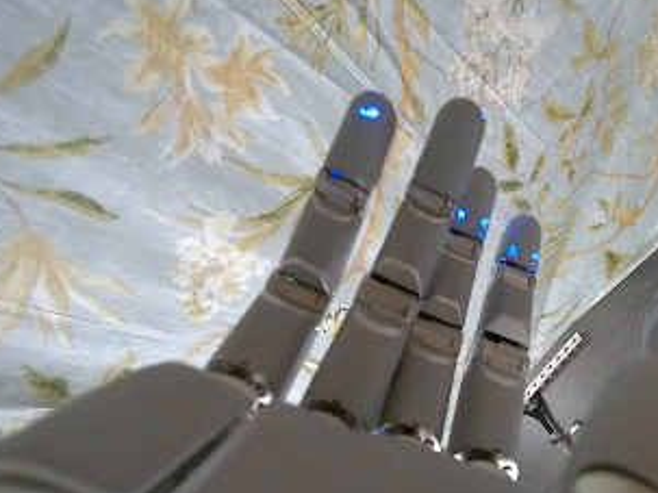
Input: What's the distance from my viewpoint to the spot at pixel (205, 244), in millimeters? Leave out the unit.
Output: 440
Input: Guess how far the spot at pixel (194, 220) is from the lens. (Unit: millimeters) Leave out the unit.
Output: 428
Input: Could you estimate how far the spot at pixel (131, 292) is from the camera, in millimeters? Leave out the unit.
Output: 442
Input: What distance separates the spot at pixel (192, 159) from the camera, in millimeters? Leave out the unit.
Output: 404
